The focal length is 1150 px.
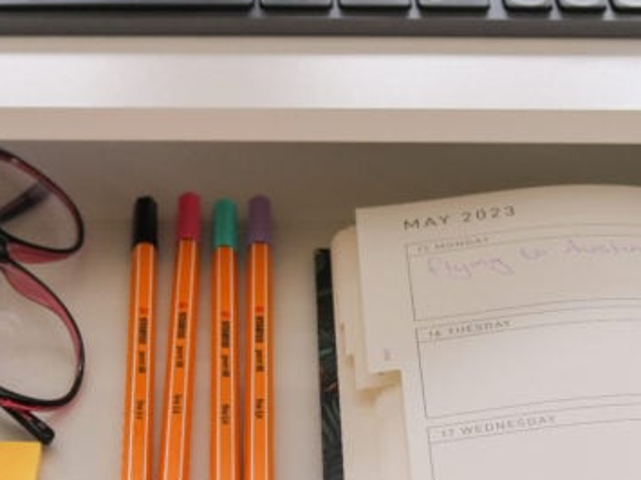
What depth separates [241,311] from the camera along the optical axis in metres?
0.61

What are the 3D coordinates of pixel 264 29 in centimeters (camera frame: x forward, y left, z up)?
(56, 3, 10)

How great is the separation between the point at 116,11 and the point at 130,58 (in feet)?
0.09

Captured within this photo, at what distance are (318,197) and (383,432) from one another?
0.65 ft

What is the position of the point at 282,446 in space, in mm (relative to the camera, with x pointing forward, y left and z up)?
(557, 19, -100)

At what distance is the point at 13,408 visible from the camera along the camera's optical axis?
547 millimetres

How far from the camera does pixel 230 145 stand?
74 cm

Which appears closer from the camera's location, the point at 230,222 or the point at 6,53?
the point at 6,53

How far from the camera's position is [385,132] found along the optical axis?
53 cm

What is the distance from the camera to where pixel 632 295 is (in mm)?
561

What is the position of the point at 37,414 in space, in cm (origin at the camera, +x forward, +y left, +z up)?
(56, 14, -9)

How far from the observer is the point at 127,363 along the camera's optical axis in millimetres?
578

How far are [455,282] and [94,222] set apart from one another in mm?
222

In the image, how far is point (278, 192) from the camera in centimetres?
70

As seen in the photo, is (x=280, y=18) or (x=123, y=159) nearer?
(x=280, y=18)

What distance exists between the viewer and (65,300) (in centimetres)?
62

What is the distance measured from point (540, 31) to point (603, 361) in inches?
6.3

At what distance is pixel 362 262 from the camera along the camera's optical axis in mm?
595

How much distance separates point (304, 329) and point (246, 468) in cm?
10

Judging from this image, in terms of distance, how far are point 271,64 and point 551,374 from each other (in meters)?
0.19
